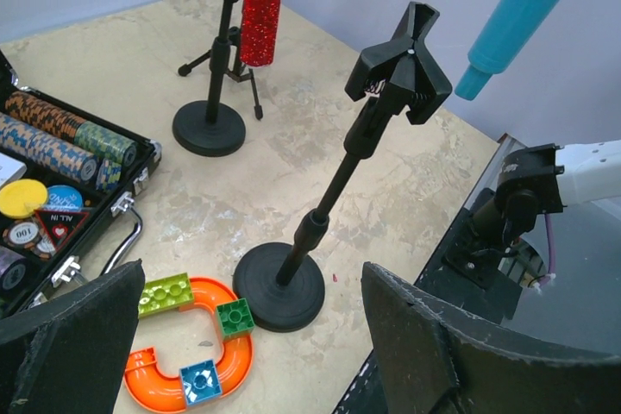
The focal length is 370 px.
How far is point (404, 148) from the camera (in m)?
0.65
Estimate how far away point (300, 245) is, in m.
0.34
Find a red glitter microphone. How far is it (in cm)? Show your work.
Location: (260, 19)
Edges: (240, 31), (275, 34)
Apparent size = sqrt((275 - 240)**2 + (34 - 31)**2) = 35 px
Real size ~ 3.8 cm
Distance = focal length * real size / apparent size = 370 * 3.8 / 35 = 40.2 cm
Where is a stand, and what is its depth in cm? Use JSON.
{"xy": [397, 73], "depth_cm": 19.1}
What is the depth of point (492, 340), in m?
0.07
